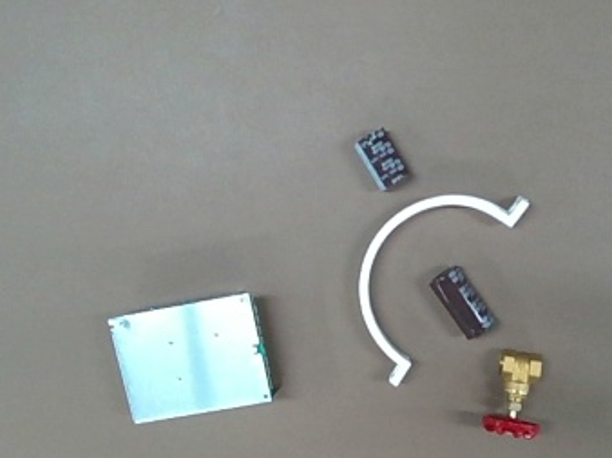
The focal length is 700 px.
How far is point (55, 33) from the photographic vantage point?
0.66 meters

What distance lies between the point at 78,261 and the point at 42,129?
0.12m

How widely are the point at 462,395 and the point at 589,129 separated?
10.31 inches

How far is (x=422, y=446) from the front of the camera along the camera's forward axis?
2.084ft

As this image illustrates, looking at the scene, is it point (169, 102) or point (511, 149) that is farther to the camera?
point (169, 102)

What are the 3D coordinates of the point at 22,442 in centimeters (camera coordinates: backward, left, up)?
(-69.2, 27.6, -20.9)

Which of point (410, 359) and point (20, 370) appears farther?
point (20, 370)

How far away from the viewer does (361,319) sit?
0.64m

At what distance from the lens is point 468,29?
608 millimetres

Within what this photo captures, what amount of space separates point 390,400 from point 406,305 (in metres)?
0.09

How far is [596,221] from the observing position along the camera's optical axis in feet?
1.97

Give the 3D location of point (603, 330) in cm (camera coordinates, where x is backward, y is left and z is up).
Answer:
(-60.5, -26.8, -9.1)

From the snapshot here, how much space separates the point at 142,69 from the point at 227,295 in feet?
0.71

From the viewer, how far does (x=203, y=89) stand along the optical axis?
644 millimetres

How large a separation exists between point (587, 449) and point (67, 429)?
49.5 centimetres

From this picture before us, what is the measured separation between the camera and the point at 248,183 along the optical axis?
0.64m

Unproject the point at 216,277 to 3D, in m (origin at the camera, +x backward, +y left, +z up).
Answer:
(-0.653, 0.081, -0.046)

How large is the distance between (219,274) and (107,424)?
18.6 cm

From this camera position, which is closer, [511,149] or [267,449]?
[511,149]

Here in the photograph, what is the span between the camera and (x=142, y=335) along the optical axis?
2.060 feet

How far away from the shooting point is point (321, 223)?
2.088ft
